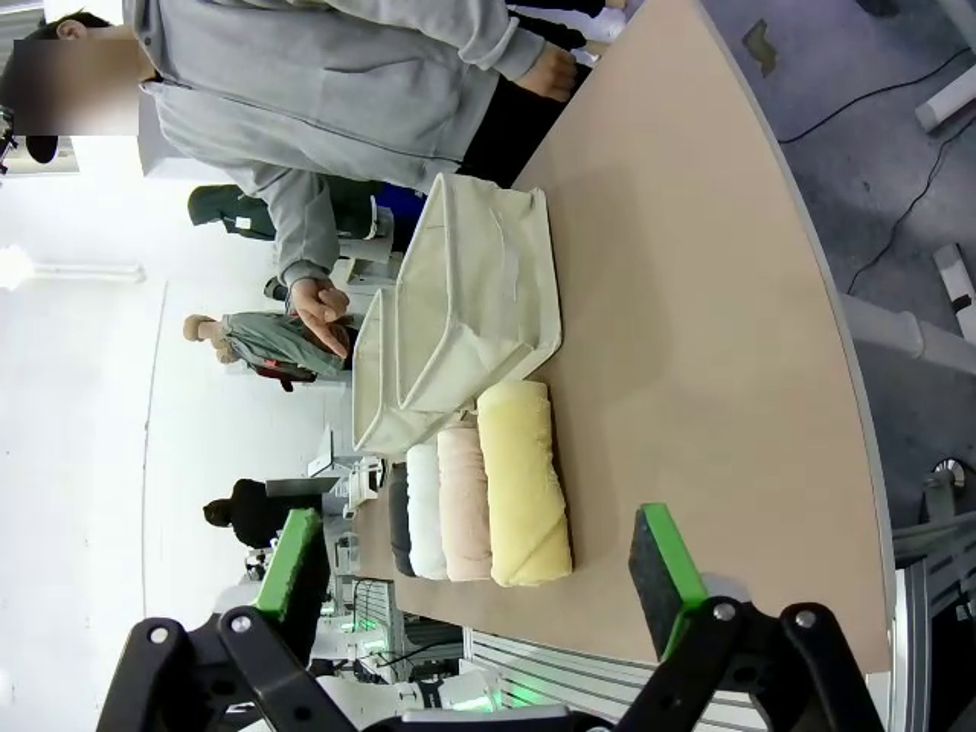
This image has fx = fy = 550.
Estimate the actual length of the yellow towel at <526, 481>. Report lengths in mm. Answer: 210mm
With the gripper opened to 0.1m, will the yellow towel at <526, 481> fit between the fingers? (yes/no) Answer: yes
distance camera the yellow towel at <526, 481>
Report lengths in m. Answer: 0.545m
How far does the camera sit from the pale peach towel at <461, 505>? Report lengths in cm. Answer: 69.7cm
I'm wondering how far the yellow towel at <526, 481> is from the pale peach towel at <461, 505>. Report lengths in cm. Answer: 17.9cm
